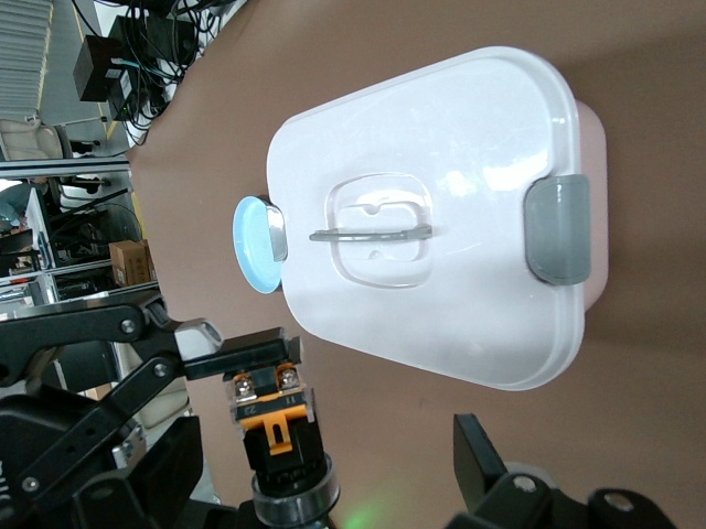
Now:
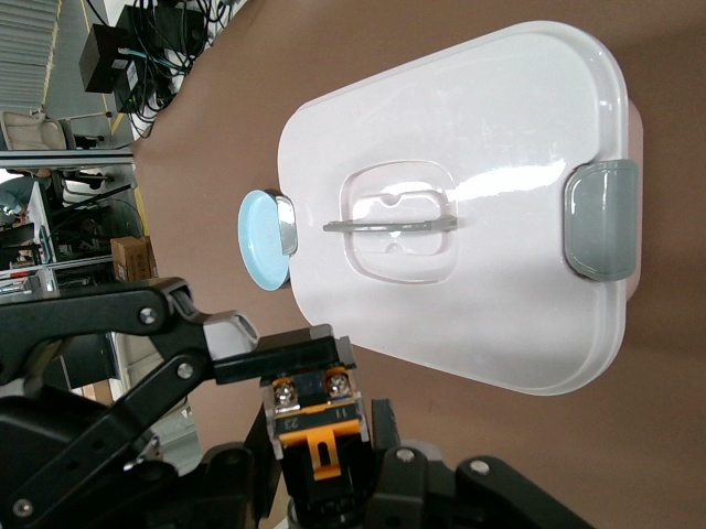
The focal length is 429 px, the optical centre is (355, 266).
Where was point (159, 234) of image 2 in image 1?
[156, 239]
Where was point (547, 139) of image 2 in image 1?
[509, 155]
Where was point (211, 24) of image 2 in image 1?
[201, 34]
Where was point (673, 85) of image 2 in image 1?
[632, 97]
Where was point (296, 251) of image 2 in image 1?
[286, 258]
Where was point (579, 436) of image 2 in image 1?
[559, 427]
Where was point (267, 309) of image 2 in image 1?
[262, 311]
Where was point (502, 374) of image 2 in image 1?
[477, 371]
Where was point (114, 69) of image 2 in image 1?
[107, 79]
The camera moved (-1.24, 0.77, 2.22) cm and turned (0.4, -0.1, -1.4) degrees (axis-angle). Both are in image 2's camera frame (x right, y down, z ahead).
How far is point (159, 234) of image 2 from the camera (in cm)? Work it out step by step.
Same point in image 1: (156, 239)
Lens distortion: small
Corrected for the turn = (156, 239) rotated by (-0.4, 0.1, 1.4) degrees = (158, 237)
Parallax in y = 237 − 234 = 3 px, too small to triangulate
Depth by eye ≈ 120.6 cm
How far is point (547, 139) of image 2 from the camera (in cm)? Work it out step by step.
Same point in image 1: (509, 155)
Lens distortion: small
Corrected for the turn = (509, 155) rotated by (-0.4, 0.1, 1.4) degrees = (512, 162)
Parallax in x = 512 − 547 = -35 px
Pixels from centre = 512 − 355 = 157 px
Depth = (focal length × move right − pixels from centre × move ahead) ÷ parallax = (429 × (-1.24) − 157 × 2.22) ÷ (-35) = (-531.96 − 348.54) ÷ (-35) = -880.5 ÷ (-35) = 25.2 cm
